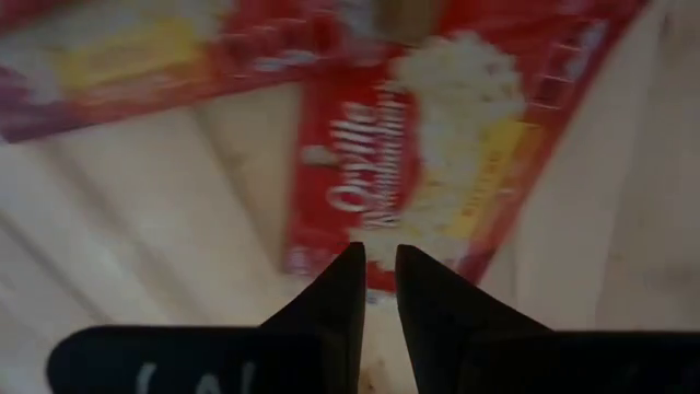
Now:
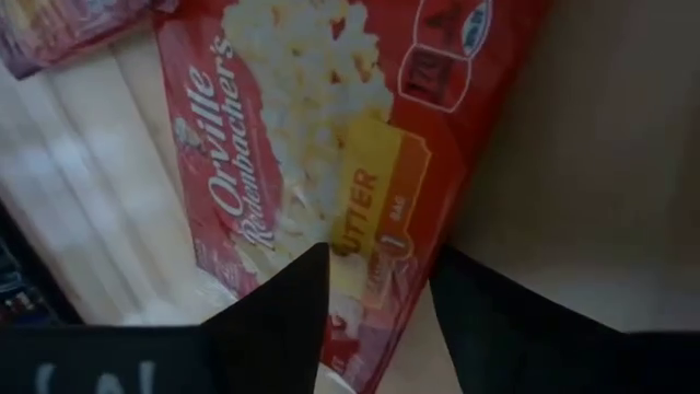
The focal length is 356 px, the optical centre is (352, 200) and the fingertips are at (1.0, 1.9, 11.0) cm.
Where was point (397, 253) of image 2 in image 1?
[507, 197]
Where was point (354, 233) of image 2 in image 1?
[478, 193]
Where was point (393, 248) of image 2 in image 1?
[504, 195]
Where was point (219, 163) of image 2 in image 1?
[357, 173]
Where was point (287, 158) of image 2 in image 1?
[436, 155]
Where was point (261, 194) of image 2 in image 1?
[400, 187]
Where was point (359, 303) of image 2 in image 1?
[468, 240]
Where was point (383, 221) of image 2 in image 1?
[503, 179]
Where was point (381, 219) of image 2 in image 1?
[502, 178]
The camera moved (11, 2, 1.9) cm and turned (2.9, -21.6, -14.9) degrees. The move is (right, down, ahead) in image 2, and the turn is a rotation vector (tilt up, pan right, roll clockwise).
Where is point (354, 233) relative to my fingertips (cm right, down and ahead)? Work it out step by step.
Match in image 1: (478, 193)
Lens distortion: small
Corrected for the turn = (478, 193) rotated by (-2.9, 21.6, 14.9) degrees = (655, 273)
Shift in x = 655 - 354 = 301 px
Pixels from centre = 655 - 352 = 303 px
Depth = (focal length · move right - pixels from centre · move ahead) / shift = (356 · 11 - 303 · 1.9) / 301 = (3916 - 575.7) / 301 = 3340.3 / 301 = 11.1 cm
Right of the camera = (x - centre x) · depth / focal length = (354 - 352) · 11.1 / 356 = 0.1 cm
Down from the camera = (y - centre y) · depth / focal length = (233 - 200) · 11.1 / 356 = 1.0 cm
Offset = (right, down, depth) - fingertips = (0.1, 1.0, 11.1) - (1.0, 1.9, 11.0) = (-0.9, -0.9, 0.1) cm
Between the fingers? yes
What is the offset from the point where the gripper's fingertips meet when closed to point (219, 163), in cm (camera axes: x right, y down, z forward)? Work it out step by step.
Match in image 1: (357, 173)
Lens distortion: small
Corrected for the turn = (357, 173) rotated by (-2.9, 21.6, 14.9) degrees = (502, 210)
Shift in x = 502 - 219 = 283 px
Pixels from centre = 502 - 352 = 150 px
Depth = (focal length · move right - pixels from centre · move ahead) / shift = (356 · 11 - 150 · 1.9) / 283 = (3916 - 285) / 283 = 3631 / 283 = 12.8 cm
Right of the camera = (x - centre x) · depth / focal length = (219 - 352) · 12.8 / 356 = -4.8 cm
Down from the camera = (y - centre y) · depth / focal length = (163 - 200) · 12.8 / 356 = -1.3 cm
Offset = (right, down, depth) - fingertips = (-4.8, -1.3, 12.8) - (1.0, 1.9, 11.0) = (-5.8, -3.2, 1.8) cm
Between the fingers? no
